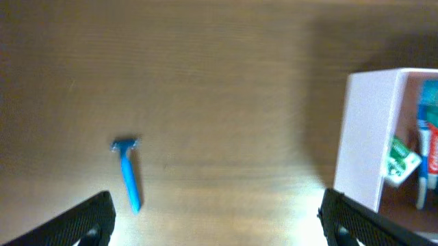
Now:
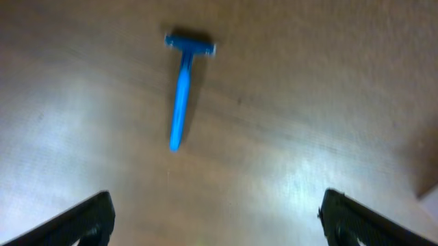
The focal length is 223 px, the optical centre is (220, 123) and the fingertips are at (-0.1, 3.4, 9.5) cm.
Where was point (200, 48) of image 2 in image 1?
[130, 144]
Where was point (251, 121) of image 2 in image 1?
[177, 175]
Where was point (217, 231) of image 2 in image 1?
out of view
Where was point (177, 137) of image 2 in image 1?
[134, 202]
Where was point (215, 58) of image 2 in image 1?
[141, 146]
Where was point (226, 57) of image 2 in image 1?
[147, 143]
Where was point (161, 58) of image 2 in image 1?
[112, 158]
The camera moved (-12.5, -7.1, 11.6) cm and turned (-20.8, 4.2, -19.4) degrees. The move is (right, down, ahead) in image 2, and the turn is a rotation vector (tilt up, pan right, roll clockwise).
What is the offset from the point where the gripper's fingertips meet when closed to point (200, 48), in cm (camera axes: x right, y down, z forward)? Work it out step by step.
Same point in image 1: (130, 144)
Lens distortion: small
Corrected for the turn = (130, 144) rotated by (20.8, -4.2, 19.4) degrees = (117, 24)
Disparity in x = 117 - 200 = -83 px
Pixels from centre = 117 - 220 = -103 px
Depth = (focal length * move right - pixels from centre * move ahead) / disparity = (223 * (-12.5) - (-103) * 11.6) / (-83) = (-2787.5 - (-1194.8)) / (-83) = -1592.7 / (-83) = 19.2 cm
Right of the camera = (x - centre x) * depth / focal length = (200 - 220) * 19.2 / 223 = -1.7 cm
Down from the camera = (y - centre y) * depth / focal length = (48 - 123) * 19.2 / 223 = -6.5 cm
From the fingertips = (right, down, depth) - fingertips = (-1.7, -6.5, 19.2) - (-0.1, 3.4, 9.5) = (-1.6, -9.9, 9.7) cm
Between the fingers? no
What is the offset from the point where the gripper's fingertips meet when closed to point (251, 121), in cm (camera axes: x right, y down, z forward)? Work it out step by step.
Same point in image 1: (177, 175)
Lens distortion: small
Corrected for the turn = (177, 175) rotated by (20.8, -4.2, 19.4) degrees = (159, 74)
Disparity in x = 159 - 251 = -92 px
Pixels from centre = 159 - 220 = -61 px
Depth = (focal length * move right - pixels from centre * move ahead) / disparity = (223 * (-12.5) - (-61) * 11.6) / (-92) = (-2787.5 - (-707.6)) / (-92) = -2079.9 / (-92) = 22.6 cm
Right of the camera = (x - centre x) * depth / focal length = (251 - 220) * 22.6 / 223 = 3.1 cm
Down from the camera = (y - centre y) * depth / focal length = (121 - 123) * 22.6 / 223 = -0.2 cm
From the fingertips = (right, down, depth) - fingertips = (3.1, -0.2, 22.6) - (-0.1, 3.4, 9.5) = (3.2, -3.6, 13.1) cm
Between the fingers? no
